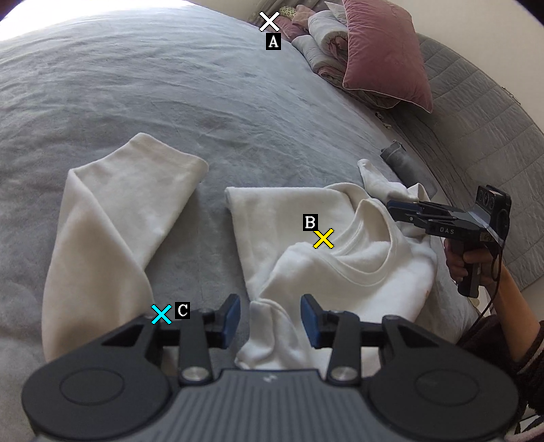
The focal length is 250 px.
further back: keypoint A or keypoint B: Keypoint A
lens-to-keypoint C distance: 14cm
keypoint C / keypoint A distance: 244cm
